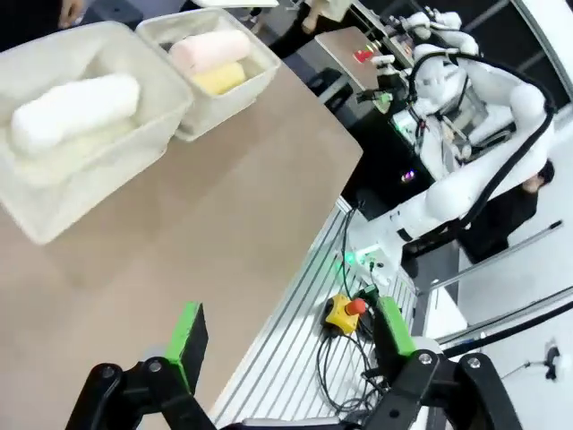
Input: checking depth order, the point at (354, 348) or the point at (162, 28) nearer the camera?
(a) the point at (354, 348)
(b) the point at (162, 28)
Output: (b)
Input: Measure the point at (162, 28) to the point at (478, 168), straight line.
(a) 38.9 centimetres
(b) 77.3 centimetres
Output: (b)
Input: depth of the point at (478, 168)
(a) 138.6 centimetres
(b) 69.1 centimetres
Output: (b)
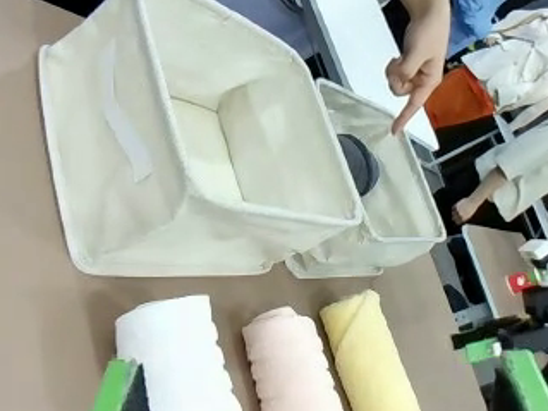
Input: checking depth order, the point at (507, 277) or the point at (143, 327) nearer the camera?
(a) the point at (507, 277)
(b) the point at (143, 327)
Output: (b)
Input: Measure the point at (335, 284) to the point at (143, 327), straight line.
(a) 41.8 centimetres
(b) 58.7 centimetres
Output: (a)
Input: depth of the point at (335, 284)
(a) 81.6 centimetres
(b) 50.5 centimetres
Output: (a)
